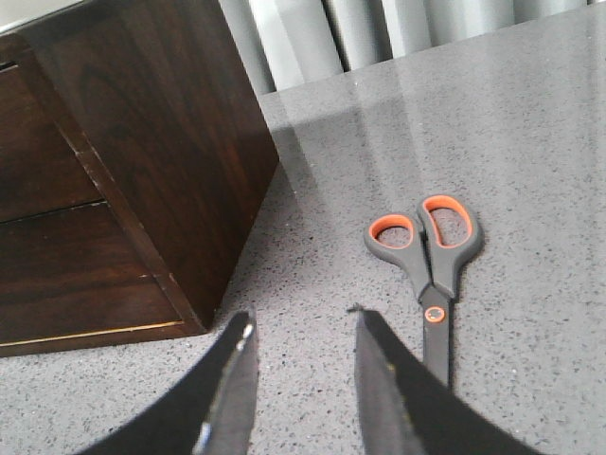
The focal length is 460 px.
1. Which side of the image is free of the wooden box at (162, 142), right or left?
Right.
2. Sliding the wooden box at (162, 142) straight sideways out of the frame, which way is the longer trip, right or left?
Right.
